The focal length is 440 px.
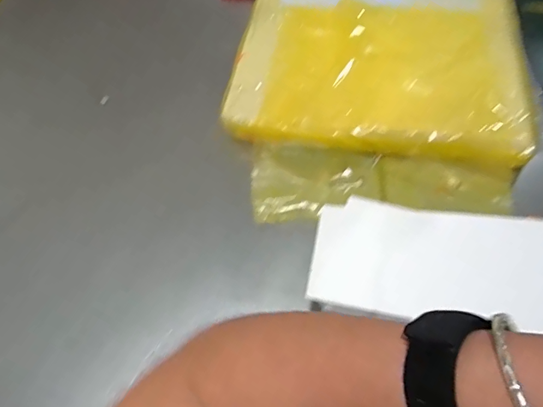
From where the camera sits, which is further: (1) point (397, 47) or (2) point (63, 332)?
(1) point (397, 47)

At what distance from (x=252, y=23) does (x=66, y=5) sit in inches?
18.09

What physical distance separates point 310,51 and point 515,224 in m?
0.404

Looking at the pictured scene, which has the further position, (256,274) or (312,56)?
(312,56)

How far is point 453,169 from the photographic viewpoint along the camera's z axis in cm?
62.1

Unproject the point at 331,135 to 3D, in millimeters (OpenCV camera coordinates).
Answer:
(87, -99, 623)

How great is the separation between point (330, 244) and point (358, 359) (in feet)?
0.956

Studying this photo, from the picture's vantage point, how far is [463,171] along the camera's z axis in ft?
2.016

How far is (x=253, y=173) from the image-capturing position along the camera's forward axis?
64.6cm

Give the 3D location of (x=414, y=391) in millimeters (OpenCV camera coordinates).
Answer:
(58, 75, 183)

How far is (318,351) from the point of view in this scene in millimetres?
213

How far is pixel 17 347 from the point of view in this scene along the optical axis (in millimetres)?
561

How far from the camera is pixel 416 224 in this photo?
50.5cm

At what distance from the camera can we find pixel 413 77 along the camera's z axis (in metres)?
0.660

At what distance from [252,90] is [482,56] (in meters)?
0.364

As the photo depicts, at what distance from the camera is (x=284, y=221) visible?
24.49 inches

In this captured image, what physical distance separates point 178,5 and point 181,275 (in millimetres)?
601

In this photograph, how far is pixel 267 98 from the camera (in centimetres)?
66.8

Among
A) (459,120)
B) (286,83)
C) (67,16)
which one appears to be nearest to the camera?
(459,120)

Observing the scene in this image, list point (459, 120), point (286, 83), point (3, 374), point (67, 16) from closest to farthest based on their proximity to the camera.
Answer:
point (3, 374)
point (459, 120)
point (286, 83)
point (67, 16)

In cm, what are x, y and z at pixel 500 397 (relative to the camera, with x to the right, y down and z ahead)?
(8.2, 6.9, 16.3)

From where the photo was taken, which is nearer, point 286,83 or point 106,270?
point 106,270

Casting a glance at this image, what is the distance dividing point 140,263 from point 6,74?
42.1 cm
